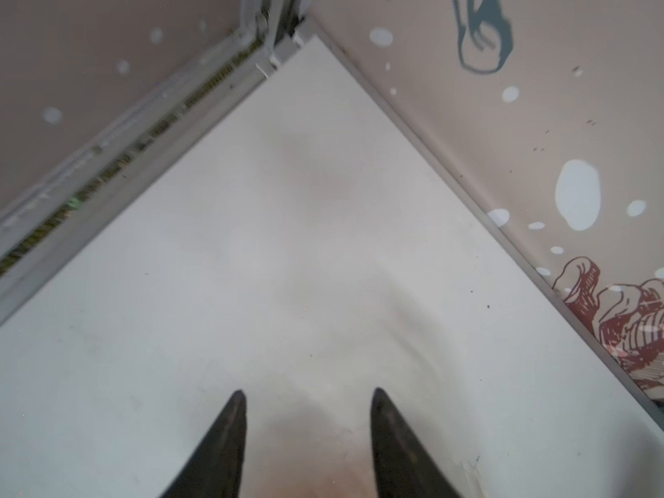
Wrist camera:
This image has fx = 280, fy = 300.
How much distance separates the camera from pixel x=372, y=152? around 22.0cm
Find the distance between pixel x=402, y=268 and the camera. around 22.0cm
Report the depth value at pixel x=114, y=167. around 19.1cm
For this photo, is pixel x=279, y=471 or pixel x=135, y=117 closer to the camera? pixel x=279, y=471
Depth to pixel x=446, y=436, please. around 21.9cm
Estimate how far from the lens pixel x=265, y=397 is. around 17.2cm
